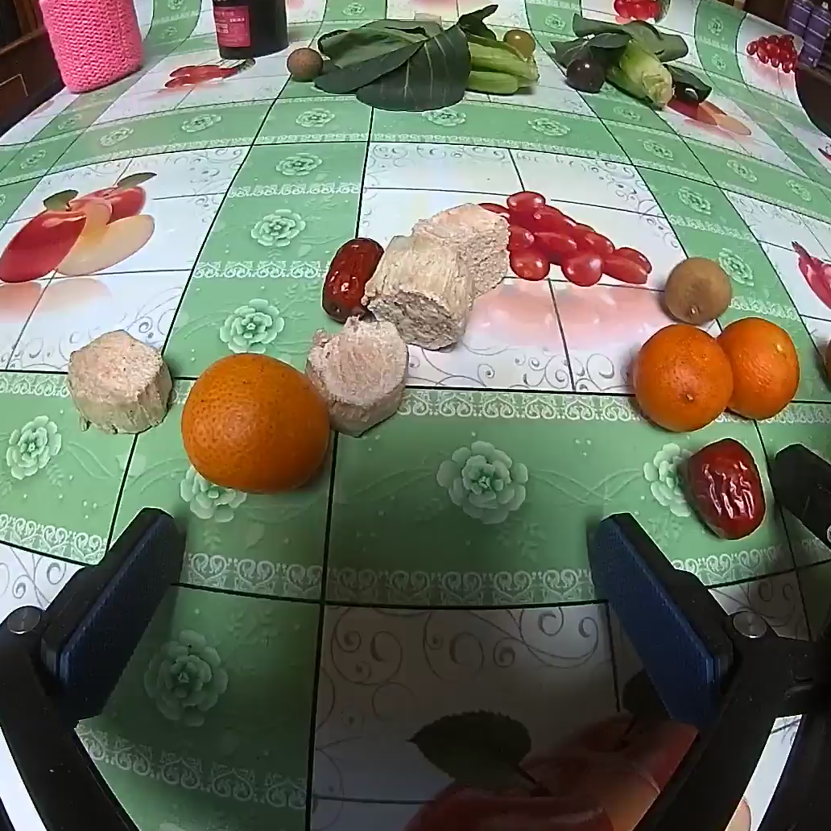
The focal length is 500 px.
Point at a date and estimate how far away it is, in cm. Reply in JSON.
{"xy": [354, 263], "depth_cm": 14.4}
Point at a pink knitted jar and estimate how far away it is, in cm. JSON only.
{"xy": [91, 19], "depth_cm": 25.6}
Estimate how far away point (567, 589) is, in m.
0.106
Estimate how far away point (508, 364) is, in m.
0.145
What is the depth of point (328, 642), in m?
0.099
